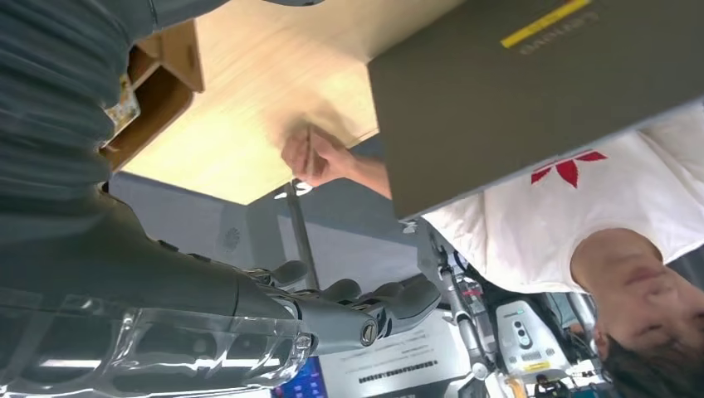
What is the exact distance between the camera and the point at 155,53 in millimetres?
237

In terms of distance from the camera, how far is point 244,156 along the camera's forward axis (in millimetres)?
591

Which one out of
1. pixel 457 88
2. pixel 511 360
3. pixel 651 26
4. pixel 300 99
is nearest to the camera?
pixel 651 26

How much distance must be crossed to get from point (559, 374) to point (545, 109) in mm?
1671

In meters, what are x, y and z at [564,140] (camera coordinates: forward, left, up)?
(0.259, -0.155, 0.046)

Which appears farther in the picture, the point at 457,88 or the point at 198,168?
the point at 198,168

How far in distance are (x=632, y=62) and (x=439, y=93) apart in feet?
0.51

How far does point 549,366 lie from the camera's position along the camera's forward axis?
60.94 inches

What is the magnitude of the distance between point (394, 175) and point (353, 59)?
0.657 feet

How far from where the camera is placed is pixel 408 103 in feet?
1.25

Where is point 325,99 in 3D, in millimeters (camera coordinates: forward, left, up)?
(512, 37, 149)

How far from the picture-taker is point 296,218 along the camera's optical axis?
2489 millimetres

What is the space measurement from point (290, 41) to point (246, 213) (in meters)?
1.42

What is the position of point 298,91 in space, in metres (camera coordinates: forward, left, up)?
(0.484, 0.072, 0.153)

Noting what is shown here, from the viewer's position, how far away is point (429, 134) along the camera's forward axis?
339 mm

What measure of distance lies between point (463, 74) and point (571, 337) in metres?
1.72

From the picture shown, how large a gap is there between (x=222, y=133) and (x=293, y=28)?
20.5 cm

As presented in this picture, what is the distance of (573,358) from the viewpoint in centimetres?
155.9

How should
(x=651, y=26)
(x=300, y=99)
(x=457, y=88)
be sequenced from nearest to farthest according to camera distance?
(x=651, y=26)
(x=457, y=88)
(x=300, y=99)

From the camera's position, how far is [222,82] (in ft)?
1.43

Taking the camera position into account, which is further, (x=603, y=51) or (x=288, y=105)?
(x=288, y=105)

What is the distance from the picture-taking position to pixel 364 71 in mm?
481

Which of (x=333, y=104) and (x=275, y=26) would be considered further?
(x=333, y=104)
